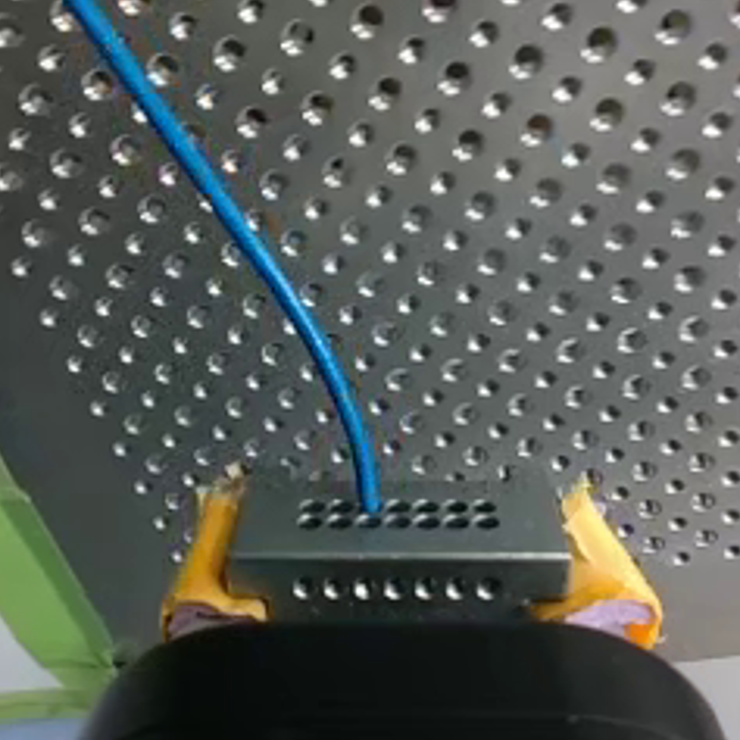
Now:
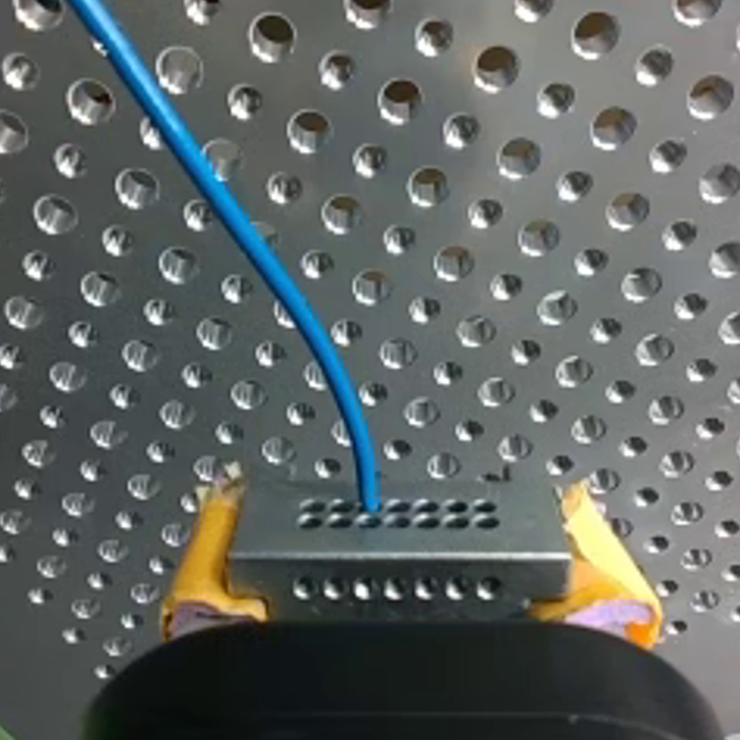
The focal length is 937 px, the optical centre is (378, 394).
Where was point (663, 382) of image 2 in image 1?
[683, 350]
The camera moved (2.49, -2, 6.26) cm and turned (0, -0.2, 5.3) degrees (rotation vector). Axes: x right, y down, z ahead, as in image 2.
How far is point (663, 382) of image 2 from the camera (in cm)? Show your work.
Match in image 1: (683, 350)
Lens distortion: small
Corrected for the turn = (683, 350) rotated by (0, 0.2, -5.3) degrees = (681, 322)
Parallax in y = 322 - 382 = -60 px
Pixels from centre = 322 - 394 = -72 px
Depth = (focal length * move down - pixels from centre * move ahead) / parallax = (937 * (-2) - (-72) * 6.26) / (-60) = (-1874 - (-450.72)) / (-60) = -1423.28 / (-60) = 23.7 cm
